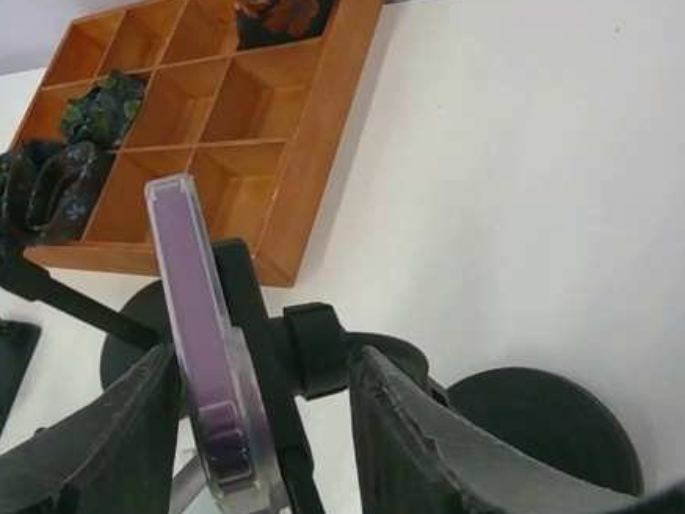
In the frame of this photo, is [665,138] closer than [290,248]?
Yes

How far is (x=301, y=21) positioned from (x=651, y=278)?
28.3cm

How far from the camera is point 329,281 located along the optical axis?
0.445 meters

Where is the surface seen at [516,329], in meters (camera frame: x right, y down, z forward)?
(0.092, 0.039, 0.374)

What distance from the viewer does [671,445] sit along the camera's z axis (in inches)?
12.50

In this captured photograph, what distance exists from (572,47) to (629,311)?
0.180 metres

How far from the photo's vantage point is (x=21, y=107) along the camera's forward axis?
75.5 cm

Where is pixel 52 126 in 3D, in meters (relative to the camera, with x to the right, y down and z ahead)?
(-0.292, -0.132, 0.658)

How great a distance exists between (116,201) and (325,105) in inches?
7.35

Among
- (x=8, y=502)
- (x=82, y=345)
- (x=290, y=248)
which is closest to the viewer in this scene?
(x=8, y=502)

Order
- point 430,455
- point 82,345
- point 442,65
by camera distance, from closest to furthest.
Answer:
point 430,455 < point 442,65 < point 82,345

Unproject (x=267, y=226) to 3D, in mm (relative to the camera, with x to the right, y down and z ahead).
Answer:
(-49, -19, 429)

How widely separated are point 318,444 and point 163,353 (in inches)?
10.99

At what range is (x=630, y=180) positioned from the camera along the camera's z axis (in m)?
0.384

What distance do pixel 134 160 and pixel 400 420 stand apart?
0.487m

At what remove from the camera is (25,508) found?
0.058m

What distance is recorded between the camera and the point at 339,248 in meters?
0.453

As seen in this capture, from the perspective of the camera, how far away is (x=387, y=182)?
0.460 metres

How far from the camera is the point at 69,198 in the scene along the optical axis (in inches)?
19.93

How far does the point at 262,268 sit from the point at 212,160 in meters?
0.114

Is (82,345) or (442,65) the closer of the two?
(442,65)

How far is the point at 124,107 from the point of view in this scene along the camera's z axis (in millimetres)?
542

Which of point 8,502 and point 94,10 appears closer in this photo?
point 8,502
